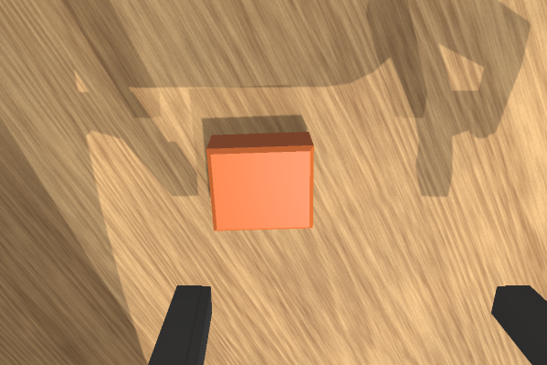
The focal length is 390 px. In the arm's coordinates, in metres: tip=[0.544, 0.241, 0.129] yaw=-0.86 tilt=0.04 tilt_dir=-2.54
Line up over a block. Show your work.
Block: pixel (261, 180)
Spot straight below the gripper: (327, 219)
Gap right in the picture ≈ -0.025 m
Gap up in the picture ≈ 0.024 m
Picture right, in the arm's axes = (cos(yaw), sin(yaw)) = (cos(-0.86), sin(-0.86)) = (0.652, -0.758)
Picture up, in the arm's axes = (-sin(yaw), cos(yaw)) = (0.758, 0.652)
Move = gap right × picture right + gap up × picture up = -0.025 × (0.652, -0.758) + 0.024 × (0.758, 0.652) = (0.002, 0.035) m
Goal = tip + move = (0.544, 0.241) + (0.002, 0.035) = (0.546, 0.276) m
Length of the move = √(0.002² + 0.035²) = 0.035 m
Lined up to begin with (within 0.02 m)? 0.035 ≥ 0.02, so no
